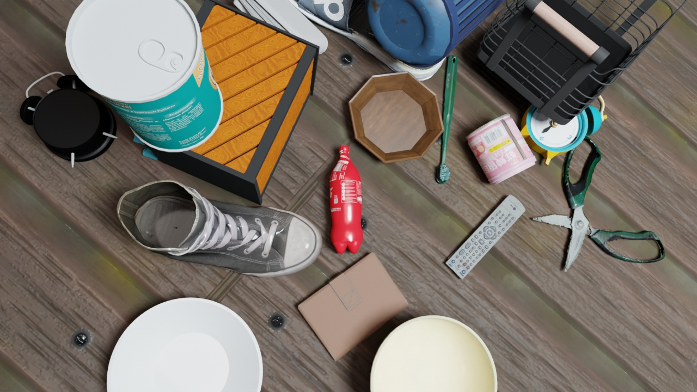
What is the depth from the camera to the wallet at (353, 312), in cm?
64.3
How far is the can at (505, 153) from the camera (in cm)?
67.5
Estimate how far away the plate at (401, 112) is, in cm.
68.7
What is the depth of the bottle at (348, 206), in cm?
65.1
